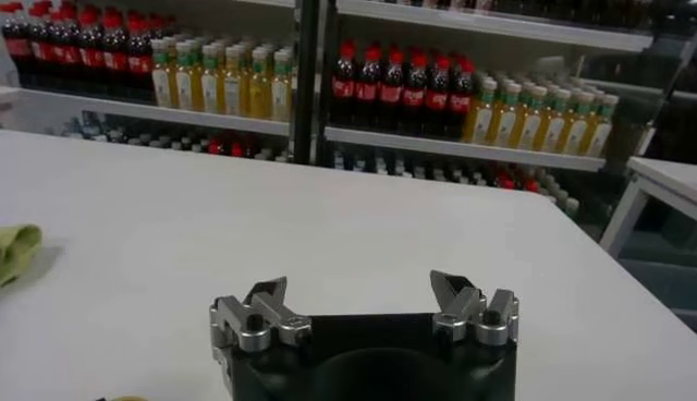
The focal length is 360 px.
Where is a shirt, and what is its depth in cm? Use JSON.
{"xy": [14, 251], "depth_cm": 33.2}
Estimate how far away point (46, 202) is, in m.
0.432
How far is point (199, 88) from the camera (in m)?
1.088
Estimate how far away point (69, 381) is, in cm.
24.3
